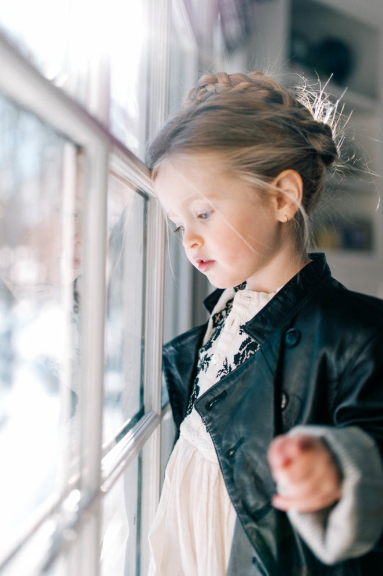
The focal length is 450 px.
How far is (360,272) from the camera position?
2.50 m

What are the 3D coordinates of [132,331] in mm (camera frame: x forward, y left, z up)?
(811, 106, -79)

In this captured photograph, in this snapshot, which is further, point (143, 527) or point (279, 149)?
point (143, 527)

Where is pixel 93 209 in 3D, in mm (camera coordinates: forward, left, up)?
(510, 111, 88)

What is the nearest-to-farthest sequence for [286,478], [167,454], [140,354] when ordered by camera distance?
[286,478] < [140,354] < [167,454]

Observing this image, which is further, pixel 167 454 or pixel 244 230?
pixel 167 454

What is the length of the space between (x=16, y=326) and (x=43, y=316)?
0.19 ft

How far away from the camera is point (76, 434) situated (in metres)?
0.52

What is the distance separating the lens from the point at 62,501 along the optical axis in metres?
0.48

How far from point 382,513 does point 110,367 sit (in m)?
0.40

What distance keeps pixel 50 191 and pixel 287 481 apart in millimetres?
358

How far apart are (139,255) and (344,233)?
202cm

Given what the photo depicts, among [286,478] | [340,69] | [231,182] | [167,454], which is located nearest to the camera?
[286,478]

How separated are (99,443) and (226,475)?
203 millimetres

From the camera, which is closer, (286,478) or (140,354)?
(286,478)

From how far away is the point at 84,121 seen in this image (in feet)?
1.53

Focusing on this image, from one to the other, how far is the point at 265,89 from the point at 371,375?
0.45 metres

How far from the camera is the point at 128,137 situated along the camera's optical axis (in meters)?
0.72

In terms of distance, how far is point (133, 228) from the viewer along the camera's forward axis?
31.6 inches

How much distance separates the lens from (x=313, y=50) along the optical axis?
245 centimetres

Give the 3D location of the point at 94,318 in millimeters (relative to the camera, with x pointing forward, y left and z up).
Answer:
(515, 110, -34)

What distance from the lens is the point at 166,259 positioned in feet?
3.46

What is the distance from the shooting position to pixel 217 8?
169 centimetres
